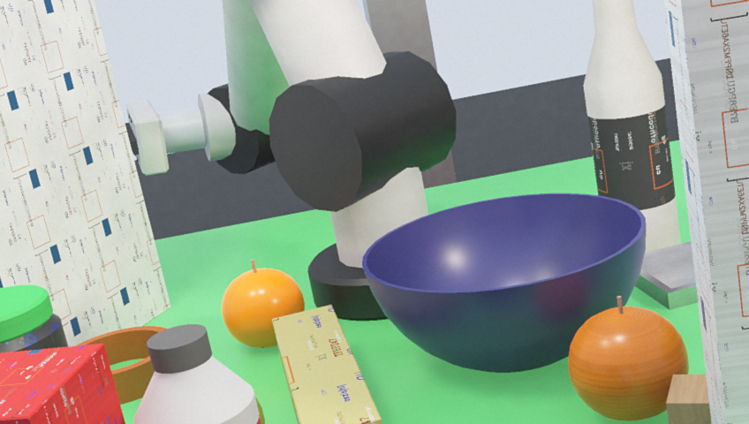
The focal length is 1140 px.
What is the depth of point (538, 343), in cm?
69.6
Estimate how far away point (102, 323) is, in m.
0.919
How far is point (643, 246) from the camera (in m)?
0.725
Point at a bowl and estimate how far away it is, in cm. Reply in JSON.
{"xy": [503, 259], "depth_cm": 84.8}
